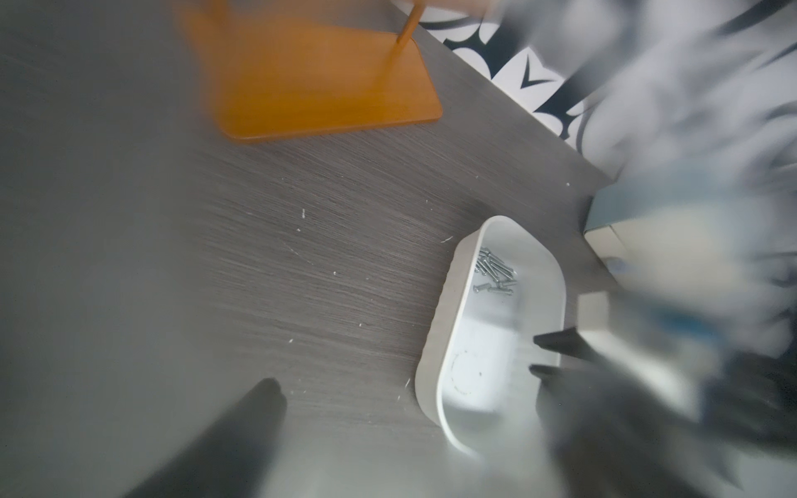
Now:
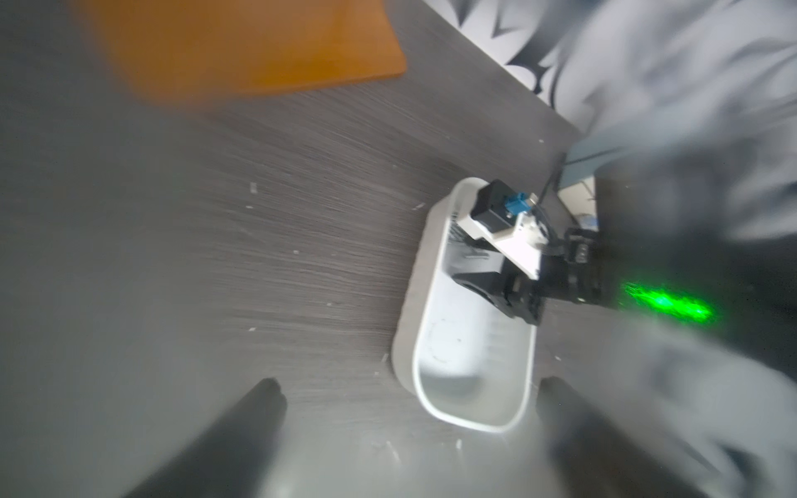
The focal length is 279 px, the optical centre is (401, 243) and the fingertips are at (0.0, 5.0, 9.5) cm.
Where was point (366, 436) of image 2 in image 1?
[384, 460]
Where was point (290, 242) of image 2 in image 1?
[330, 264]
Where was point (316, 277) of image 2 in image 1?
[350, 298]
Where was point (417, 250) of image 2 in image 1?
[444, 281]
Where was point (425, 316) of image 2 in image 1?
[449, 346]
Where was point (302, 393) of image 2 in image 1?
[329, 407]
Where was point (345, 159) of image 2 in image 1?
[383, 192]
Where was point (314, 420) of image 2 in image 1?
[335, 435]
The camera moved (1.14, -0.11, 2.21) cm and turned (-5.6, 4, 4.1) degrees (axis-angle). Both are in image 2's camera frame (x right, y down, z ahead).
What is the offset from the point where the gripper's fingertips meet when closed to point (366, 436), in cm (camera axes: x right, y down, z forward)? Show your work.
In image 1: (384, 460)
Lens distortion: small, but non-square pixels can throw off triangulation
Depth by eye ≈ 26.9 cm
Right of the camera ≈ -3.4 cm
Down from the camera ≈ 17.5 cm
From the fingertips = (right, down, depth) − fingertips = (-3.4, 17.5, 26.9) − (0.0, 5.0, 9.5) = (-3.4, 12.5, 17.4) cm
Between the fingers? no
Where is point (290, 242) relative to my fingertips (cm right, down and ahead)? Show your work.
In image 1: (330, 264)
Lens distortion: small
Without the rotation = (330, 264) rotated by (5.6, -4, -4.1) degrees = (310, 243)
Parallax in x = 310 − 290 = 20 px
Pixels from centre = 310 − 401 = -91 px
Depth = (focal length × move right − pixels from centre × move ahead) / parallax = (279 × 1.14 − (-91) × 2.21) / 20 = (318.06 − (-201.11)) / 20 = 519.17 / 20 = 26.0 cm
Right of the camera = (x − centre x) × depth / focal length = (290 − 401) × 26.0 / 279 = -10.3 cm
Down from the camera = (y − centre y) × depth / focal length = (242 − 243) × 26.0 / 279 = -0.1 cm
From the fingertips = (right, down, depth) − fingertips = (-10.3, -0.1, 26.0) − (0.0, 5.0, 9.5) = (-10.3, -5.1, 16.5) cm
Between the fingers? no
